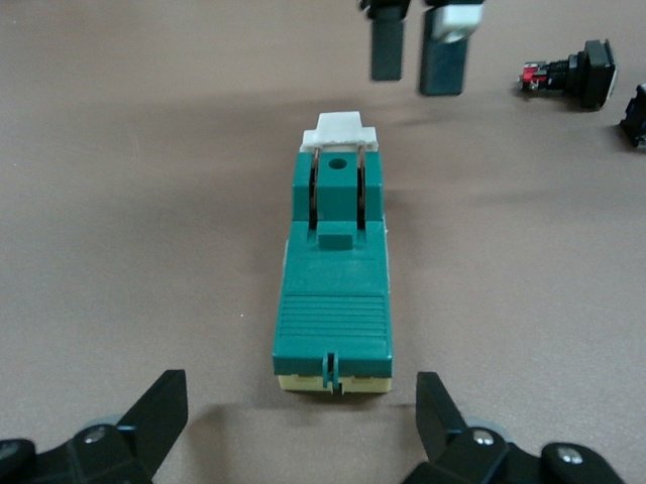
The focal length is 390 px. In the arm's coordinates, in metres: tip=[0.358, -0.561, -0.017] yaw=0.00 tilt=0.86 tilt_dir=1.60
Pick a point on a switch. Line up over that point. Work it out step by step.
Switch: pixel (333, 288)
Going straight down, the gripper lands at: (301, 394)
Error right in the image ≈ 0.015 m
Error up in the image ≈ 0.025 m
Image right, in the arm's axes = (cos(yaw), sin(yaw)) = (cos(0.00), sin(0.00)) = (1.000, 0.000)
Image up, in the arm's axes = (-sin(yaw), cos(yaw)) = (0.000, 1.000)
Move = error right × image right + error up × image up = 0.015 × (1.000, 0.000) + 0.025 × (0.000, 1.000) = (0.015, 0.025) m
Target = tip + move = (0.358, -0.561) + (0.015, 0.025) = (0.373, -0.536) m
Length of the move = √(0.015² + 0.025²) = 0.029 m
Lined up already (within 0.02 m)? 0.029 ≥ 0.02, so no
